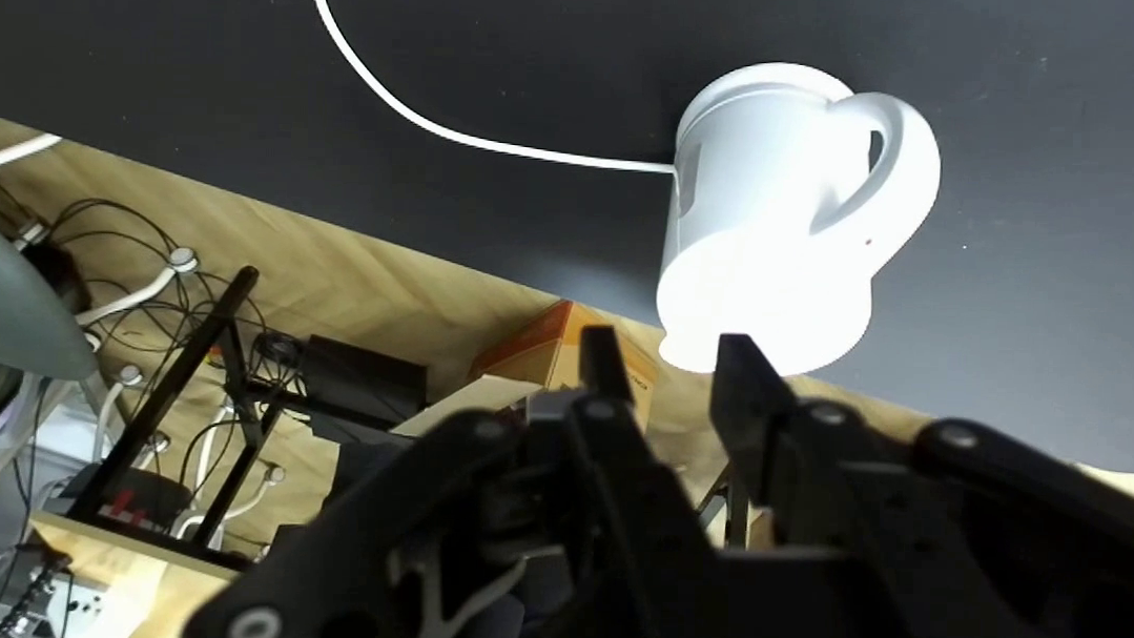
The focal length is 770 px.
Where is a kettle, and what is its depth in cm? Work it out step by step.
Location: (772, 218)
Edges: (668, 209), (910, 238)
Size in the image = sqrt((910 - 668)**2 + (238 - 209)**2) = 244 px
True size ~ 14.5 cm
Distance from the camera = focal length * true size / size in the image = 770 * 14.5 / 244 = 45.8 cm
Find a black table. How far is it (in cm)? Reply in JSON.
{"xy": [506, 6], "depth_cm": 55.8}
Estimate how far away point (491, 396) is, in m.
1.744
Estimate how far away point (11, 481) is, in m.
2.494
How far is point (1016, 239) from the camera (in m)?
0.592
